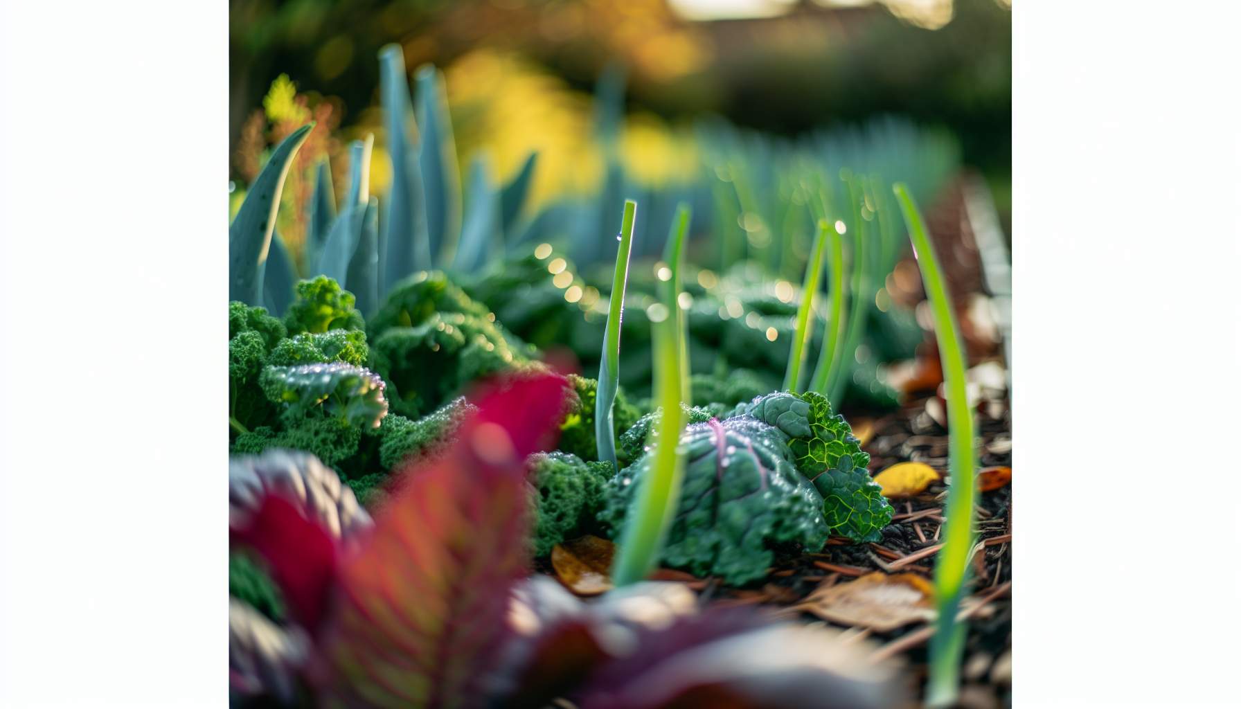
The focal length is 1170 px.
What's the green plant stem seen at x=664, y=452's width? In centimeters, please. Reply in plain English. For the green plant stem seen at x=664, y=452, the width is 1.5 cm.
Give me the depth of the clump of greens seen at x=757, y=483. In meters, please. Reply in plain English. The range from the camera to the clump of greens seen at x=757, y=483 is 0.732 m.
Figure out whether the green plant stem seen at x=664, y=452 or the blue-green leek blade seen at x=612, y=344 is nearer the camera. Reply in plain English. Of the blue-green leek blade seen at x=612, y=344 and the green plant stem seen at x=664, y=452, the shallower in depth is the green plant stem.
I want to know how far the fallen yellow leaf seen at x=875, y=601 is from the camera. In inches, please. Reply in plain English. The fallen yellow leaf seen at x=875, y=601 lies at roughly 29.5 in from the camera.
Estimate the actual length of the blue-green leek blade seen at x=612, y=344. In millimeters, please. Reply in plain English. The span of the blue-green leek blade seen at x=612, y=344 along its longest direction is 177 mm.
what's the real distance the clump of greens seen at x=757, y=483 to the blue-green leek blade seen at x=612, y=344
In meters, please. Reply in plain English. In the real scene, the clump of greens seen at x=757, y=483 and the blue-green leek blade seen at x=612, y=344 are separated by 0.134 m, point to point.
